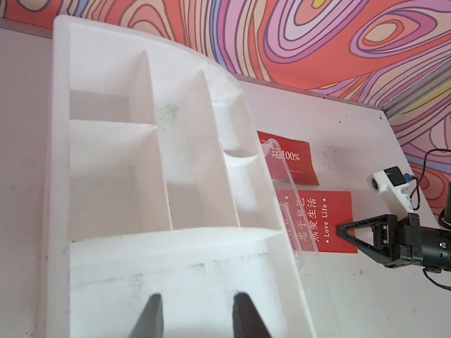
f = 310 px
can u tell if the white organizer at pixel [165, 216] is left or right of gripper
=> left
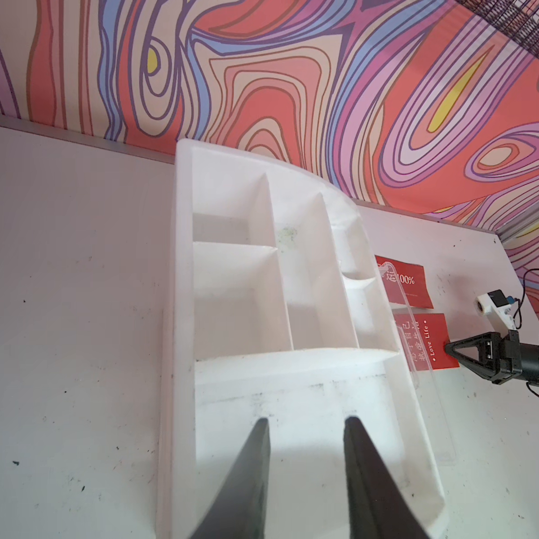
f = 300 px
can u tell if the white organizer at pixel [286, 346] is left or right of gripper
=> left
